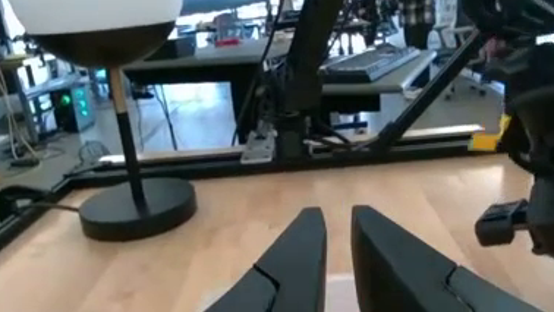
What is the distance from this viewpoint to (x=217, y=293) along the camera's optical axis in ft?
1.51

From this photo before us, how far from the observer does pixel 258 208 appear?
2.147 ft

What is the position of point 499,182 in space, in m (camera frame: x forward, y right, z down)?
(0.651, 0.308, 0.036)

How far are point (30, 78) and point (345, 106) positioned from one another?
166.54 inches

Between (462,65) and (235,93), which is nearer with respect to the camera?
(462,65)

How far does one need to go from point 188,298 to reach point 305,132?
38.6 centimetres

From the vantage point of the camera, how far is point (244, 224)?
0.61 meters

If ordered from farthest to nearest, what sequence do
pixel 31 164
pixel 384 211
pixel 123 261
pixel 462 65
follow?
pixel 31 164 → pixel 462 65 → pixel 384 211 → pixel 123 261

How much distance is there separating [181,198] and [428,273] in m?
0.59

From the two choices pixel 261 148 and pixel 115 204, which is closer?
pixel 115 204

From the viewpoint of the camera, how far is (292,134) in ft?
2.54

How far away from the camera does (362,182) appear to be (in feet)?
2.31

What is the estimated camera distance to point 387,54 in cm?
130.9

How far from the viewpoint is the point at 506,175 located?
67.1 cm

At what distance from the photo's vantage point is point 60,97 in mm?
4745

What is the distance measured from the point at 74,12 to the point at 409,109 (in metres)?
0.50

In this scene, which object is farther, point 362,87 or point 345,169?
point 362,87

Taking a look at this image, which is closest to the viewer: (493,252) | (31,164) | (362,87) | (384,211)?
(493,252)

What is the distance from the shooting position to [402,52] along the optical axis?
1.35 m

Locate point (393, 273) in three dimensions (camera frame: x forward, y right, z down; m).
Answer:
(0.076, 0.019, 0.019)

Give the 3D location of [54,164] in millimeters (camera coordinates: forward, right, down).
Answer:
(3709, -1717, 65)

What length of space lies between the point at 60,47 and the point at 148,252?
0.832 ft

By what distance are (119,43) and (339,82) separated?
65.1 cm
